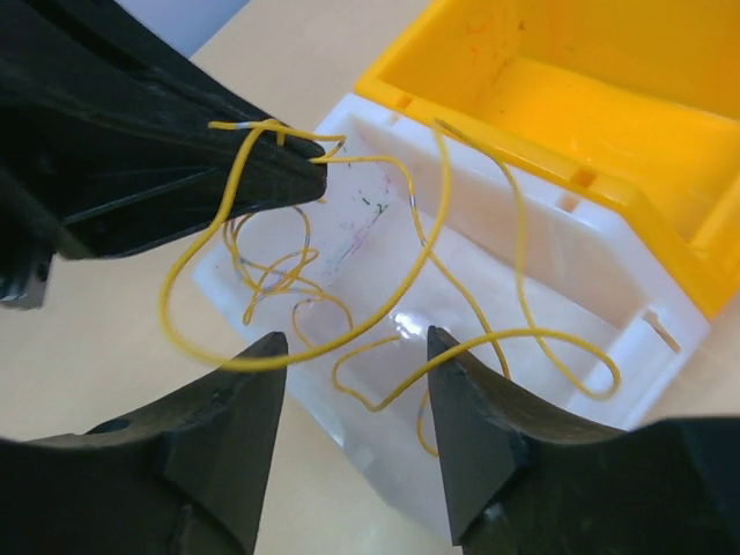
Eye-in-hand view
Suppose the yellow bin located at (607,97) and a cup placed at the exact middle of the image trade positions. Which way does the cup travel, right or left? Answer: Right.
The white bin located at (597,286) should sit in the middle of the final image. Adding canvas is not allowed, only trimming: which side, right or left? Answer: Left.
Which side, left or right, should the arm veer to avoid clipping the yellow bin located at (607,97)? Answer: Left.
